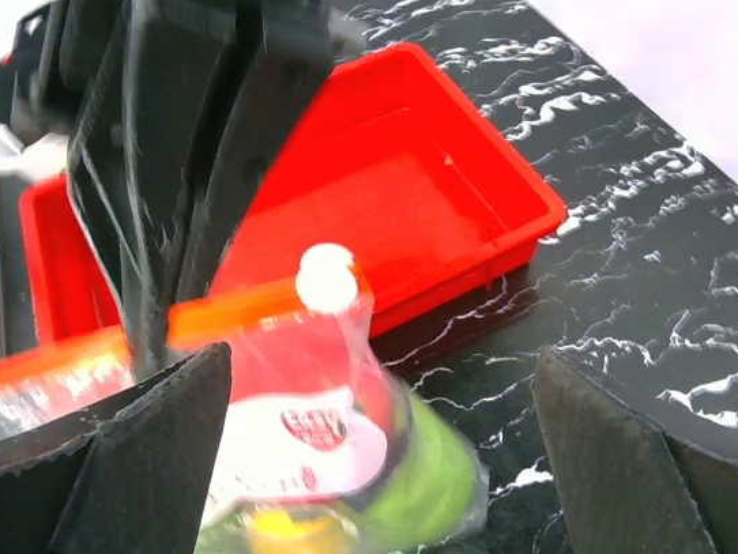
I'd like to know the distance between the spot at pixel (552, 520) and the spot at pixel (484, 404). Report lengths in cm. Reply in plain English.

Straight-line distance, the spot at pixel (552, 520) to the spot at pixel (484, 404): 10.0 centimeters.

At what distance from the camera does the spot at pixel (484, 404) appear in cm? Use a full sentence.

Judging by eye, the spot at pixel (484, 404) is 43.9 centimeters from the camera.

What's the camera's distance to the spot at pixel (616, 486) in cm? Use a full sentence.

Measured from the camera, the spot at pixel (616, 486) is 9.3 centimeters away.

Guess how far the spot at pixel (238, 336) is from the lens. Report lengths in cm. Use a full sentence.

Seen from the camera, the spot at pixel (238, 336) lies at a depth of 16.7 centimeters.

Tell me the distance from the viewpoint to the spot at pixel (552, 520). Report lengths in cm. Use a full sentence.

The distance between the lens and the spot at pixel (552, 520) is 38.5 centimeters.

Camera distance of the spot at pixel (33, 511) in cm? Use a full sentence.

Looking through the camera, the spot at pixel (33, 511) is about 6.7 centimeters away.

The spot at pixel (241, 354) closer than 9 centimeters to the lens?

No.

